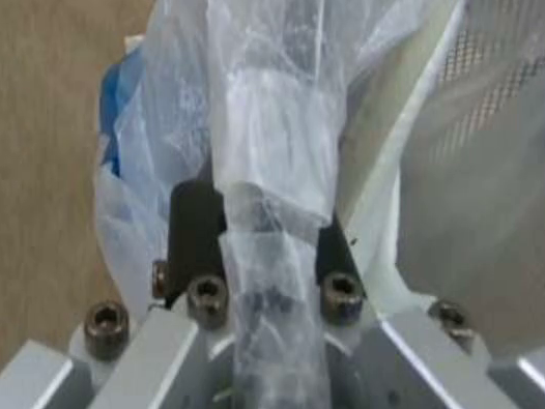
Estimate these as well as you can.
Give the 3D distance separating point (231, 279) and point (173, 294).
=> 0.5 inches
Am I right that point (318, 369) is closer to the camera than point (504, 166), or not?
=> Yes
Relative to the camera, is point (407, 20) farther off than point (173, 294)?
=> Yes
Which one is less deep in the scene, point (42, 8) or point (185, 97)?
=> Point (185, 97)
